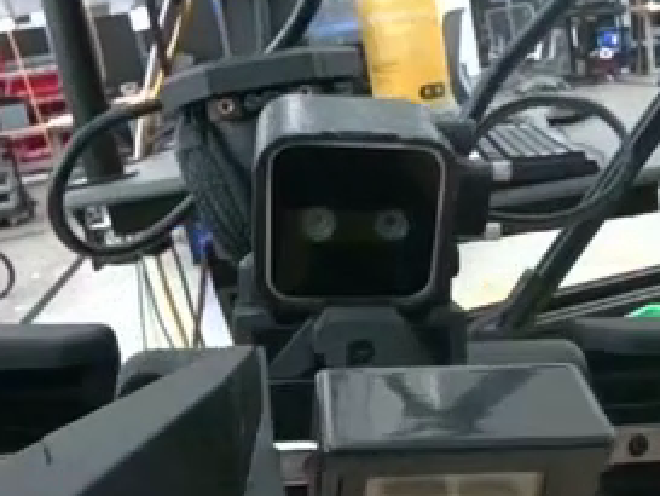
(1) What's the camera depth reading for pixel (262, 257)?
Solution: 8 inches
(2) farther from camera: pixel (588, 470) or pixel (608, 344)?
Solution: Pixel (608, 344)
(3) Straight-line distance, pixel (30, 141) to pixel (467, 458)?
Solution: 215 inches
(4) Let me know the depth of pixel (158, 422).
Solution: 3 inches
(5) When you look at this picture and think about how far things are from the camera, which would you say is nearer, pixel (30, 141) or pixel (467, 458)?
Solution: Pixel (467, 458)
